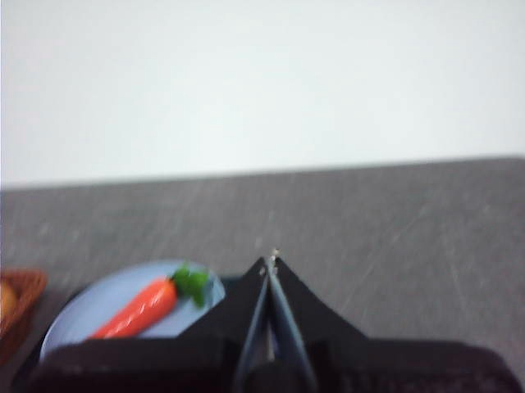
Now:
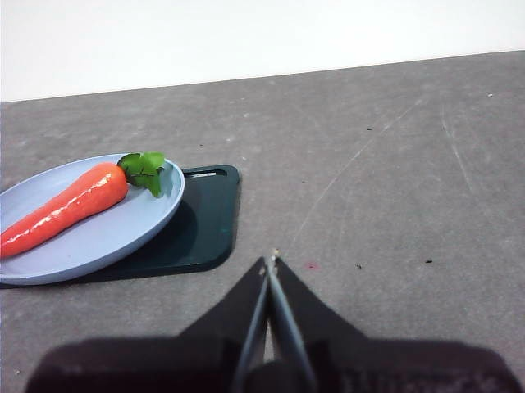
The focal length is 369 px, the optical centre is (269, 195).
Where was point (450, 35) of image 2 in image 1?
[451, 142]
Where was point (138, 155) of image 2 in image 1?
[186, 274]
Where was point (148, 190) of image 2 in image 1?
[191, 299]
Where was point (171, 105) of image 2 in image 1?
[204, 199]
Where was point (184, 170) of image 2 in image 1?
[222, 277]
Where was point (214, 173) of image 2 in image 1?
hidden
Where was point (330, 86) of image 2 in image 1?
[344, 186]
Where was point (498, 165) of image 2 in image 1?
[489, 292]
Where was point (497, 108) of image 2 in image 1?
[491, 225]
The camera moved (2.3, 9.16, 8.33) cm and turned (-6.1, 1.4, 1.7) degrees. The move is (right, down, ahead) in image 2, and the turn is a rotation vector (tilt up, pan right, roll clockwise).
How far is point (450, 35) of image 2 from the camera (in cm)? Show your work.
Match in image 1: (451, 142)
Lens distortion: small
Corrected for the turn = (451, 142) rotated by (6.1, -1.4, -1.7) degrees = (442, 97)
Shift in y = 97 - 35 = 62 px
Pixels from centre = 97 - 195 = -98 px
Depth = (focal length · move down - pixels from centre · move ahead) / shift = (369 · 9.16 - (-98) · 8.33) / 62 = (3380.04 - (-816.34)) / 62 = 4196.38 / 62 = 67.7 cm
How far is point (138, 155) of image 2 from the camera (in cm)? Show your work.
Match in image 1: (186, 274)
Lens distortion: small
Corrected for the turn = (186, 274) rotated by (6.1, -1.4, -1.7) degrees = (180, 237)
Shift in y = 237 - 155 = 82 px
Pixels from centre = 237 - 195 = 42 px
Depth = (focal length · move down - pixels from centre · move ahead) / shift = (369 · 9.16 - 42 · 8.33) / 82 = (3380.04 - 349.86) / 82 = 3030.18 / 82 = 37.0 cm
